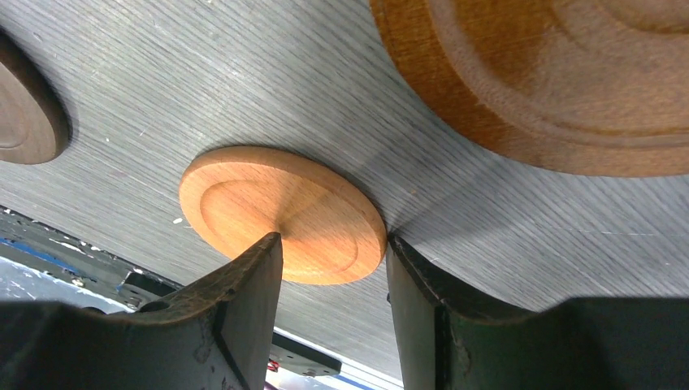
the brown coaster at (257,191) lateral position vs fingertips = 0.028 m left
distance camera to the brown coaster at (257,191) = 0.131 m
